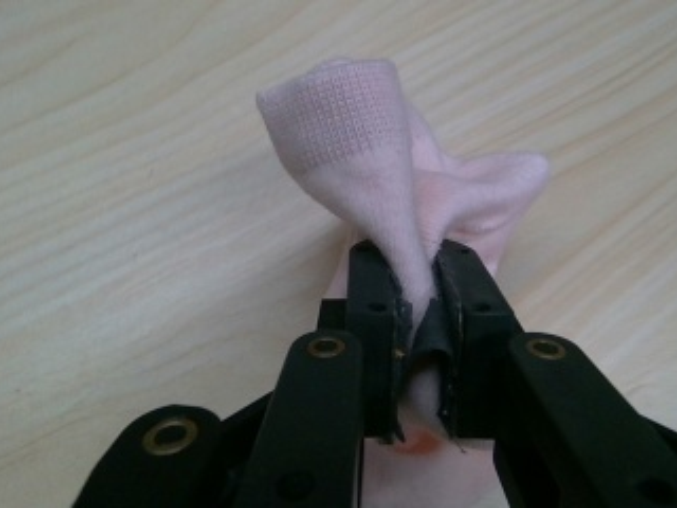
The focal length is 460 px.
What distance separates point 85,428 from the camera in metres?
0.130

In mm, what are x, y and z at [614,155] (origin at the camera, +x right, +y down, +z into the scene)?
(99, -35, 158)

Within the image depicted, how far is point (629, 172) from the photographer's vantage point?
0.156 meters

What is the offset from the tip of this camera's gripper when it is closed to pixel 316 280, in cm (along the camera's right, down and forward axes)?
(-2.4, 0.1, 3.0)

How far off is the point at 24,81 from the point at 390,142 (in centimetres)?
13.8

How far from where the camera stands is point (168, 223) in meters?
0.147

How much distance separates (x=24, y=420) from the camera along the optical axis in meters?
0.130

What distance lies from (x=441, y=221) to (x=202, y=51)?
115 mm

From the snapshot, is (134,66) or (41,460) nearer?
(41,460)

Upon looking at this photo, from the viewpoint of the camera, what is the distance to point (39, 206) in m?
0.147

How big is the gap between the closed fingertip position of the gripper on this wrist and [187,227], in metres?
0.074

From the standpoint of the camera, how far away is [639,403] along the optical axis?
134 millimetres

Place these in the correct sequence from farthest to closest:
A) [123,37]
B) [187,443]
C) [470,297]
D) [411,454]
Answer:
[123,37]
[411,454]
[470,297]
[187,443]

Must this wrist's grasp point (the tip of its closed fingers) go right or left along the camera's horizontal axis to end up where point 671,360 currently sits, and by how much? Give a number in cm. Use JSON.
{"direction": "right", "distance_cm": 8.9}

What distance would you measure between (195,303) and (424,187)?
0.077 metres

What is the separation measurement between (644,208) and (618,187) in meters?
0.011

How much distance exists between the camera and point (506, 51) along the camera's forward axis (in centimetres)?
16.9

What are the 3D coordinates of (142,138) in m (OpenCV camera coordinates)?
(-0.064, -0.038, 0.155)

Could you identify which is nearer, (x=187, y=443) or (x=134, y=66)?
(x=187, y=443)

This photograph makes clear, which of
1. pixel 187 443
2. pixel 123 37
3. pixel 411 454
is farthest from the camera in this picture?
pixel 123 37

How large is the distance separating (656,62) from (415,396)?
0.173 metres

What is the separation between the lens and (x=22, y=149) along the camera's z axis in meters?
0.152

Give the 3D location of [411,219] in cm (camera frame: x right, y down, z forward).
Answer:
(1.5, -0.7, 9.4)

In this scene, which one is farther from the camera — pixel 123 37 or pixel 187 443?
pixel 123 37

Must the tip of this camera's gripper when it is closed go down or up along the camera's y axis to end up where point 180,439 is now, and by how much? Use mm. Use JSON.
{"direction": "down", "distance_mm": 17}

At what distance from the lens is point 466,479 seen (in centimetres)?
11.1

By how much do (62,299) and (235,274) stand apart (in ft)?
0.164
